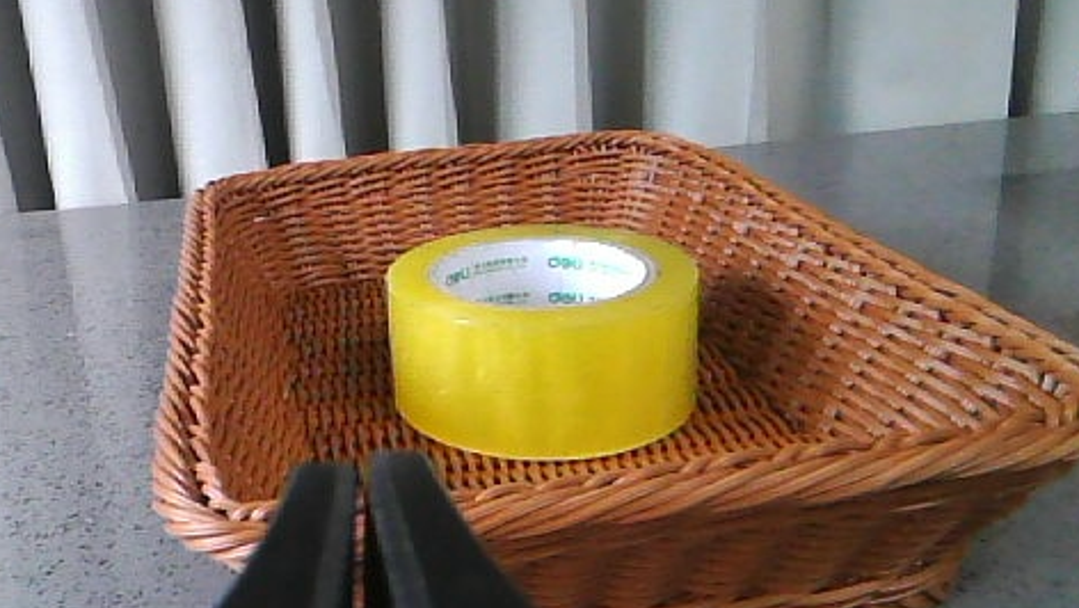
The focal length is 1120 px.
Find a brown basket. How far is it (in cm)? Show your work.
Location: (216, 414)
Opposite edges: (182, 280), (1024, 502)
Apparent size = √((1024 - 182)² + (502 - 280)²) = 871 px
Physical size ≈ 26.3 cm
Distance from the camera = focal length · physical size / apparent size = 1120 · 26.3 / 871 = 33.8 cm
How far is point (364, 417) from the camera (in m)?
0.407
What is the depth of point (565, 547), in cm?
25.0
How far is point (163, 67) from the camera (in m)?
0.754
